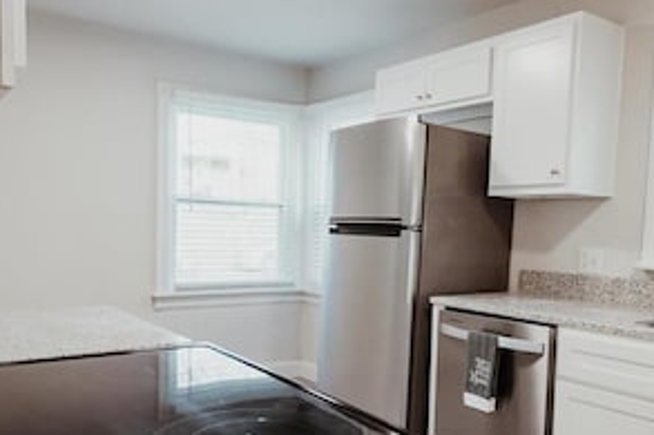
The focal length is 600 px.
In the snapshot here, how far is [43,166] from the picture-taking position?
3.68 metres

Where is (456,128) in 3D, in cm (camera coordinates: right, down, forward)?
(66, -43, 309)

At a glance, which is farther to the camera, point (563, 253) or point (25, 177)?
point (25, 177)

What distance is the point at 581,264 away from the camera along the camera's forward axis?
114 inches

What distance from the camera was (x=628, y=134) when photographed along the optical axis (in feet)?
9.07

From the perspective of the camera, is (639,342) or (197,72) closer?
(639,342)

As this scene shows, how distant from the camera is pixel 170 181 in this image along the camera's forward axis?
411cm

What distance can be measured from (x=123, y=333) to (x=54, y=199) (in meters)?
2.37

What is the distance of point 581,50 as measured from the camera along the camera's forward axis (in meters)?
2.65

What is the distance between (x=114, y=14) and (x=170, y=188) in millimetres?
1097

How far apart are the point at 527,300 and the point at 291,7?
205cm

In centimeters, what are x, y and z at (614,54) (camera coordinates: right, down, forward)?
(129, -71, 277)

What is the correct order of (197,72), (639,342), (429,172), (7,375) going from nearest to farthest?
(7,375)
(639,342)
(429,172)
(197,72)

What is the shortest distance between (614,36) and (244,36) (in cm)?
225

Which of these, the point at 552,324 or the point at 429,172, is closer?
the point at 552,324

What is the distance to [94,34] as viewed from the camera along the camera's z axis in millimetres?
3865

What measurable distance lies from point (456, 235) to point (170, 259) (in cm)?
204

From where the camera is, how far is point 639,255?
267cm

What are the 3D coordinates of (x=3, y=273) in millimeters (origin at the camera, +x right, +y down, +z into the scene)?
(-1908, 346, 3541)

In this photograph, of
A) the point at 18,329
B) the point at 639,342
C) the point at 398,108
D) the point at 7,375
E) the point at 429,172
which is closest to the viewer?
the point at 7,375

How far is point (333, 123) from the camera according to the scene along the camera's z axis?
451cm

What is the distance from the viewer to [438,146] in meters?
2.90

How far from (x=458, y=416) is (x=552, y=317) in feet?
2.09
